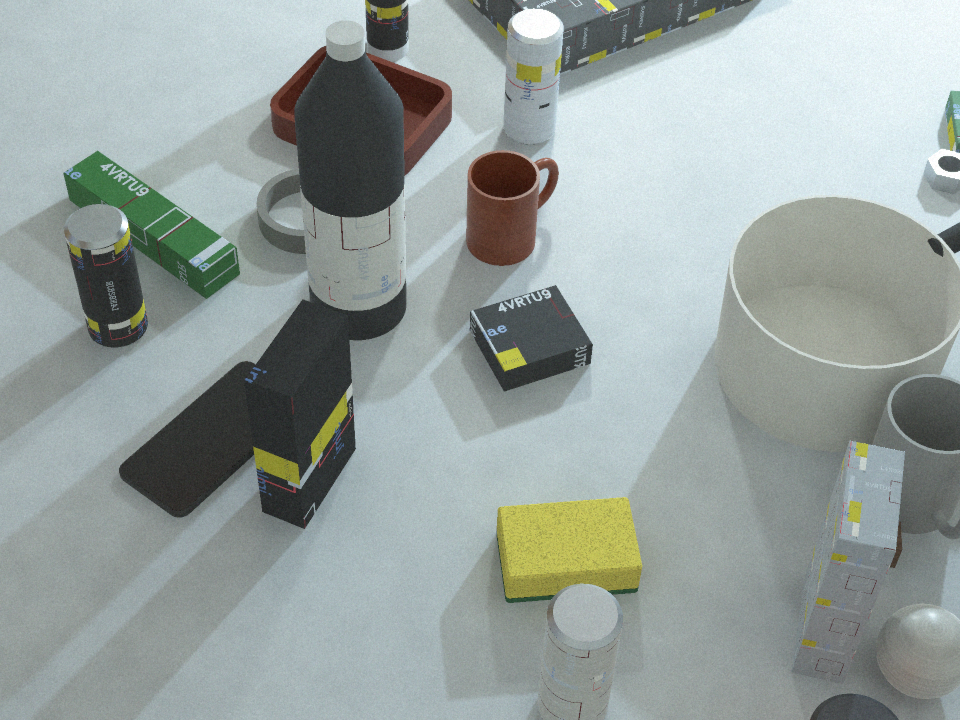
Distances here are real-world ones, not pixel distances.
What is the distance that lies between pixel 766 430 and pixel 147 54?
2.537 ft

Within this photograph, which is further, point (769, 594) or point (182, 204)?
point (182, 204)

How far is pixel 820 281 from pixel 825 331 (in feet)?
0.186

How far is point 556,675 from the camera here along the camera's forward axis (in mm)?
1141

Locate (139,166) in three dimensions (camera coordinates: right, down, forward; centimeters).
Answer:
(-33.5, -19.1, 158.6)

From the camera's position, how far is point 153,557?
1.293 m

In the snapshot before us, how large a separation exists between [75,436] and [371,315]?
0.275 metres

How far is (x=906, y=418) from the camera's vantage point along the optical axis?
133.2 centimetres

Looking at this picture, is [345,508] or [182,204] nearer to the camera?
[345,508]

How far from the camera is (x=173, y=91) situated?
1.659 metres

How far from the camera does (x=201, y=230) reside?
4.850 feet

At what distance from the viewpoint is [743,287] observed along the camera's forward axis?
1.457 meters

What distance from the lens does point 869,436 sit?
4.481 feet

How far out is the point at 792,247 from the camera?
1.457 m

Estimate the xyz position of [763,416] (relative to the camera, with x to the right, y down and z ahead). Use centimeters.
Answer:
(24.3, 4.8, 137.9)

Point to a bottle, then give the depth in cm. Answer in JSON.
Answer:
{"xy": [353, 186], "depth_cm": 130.2}

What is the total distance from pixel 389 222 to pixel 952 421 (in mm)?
493

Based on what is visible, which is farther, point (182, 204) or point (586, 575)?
point (182, 204)

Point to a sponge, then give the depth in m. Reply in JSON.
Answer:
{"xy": [567, 548], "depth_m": 1.264}
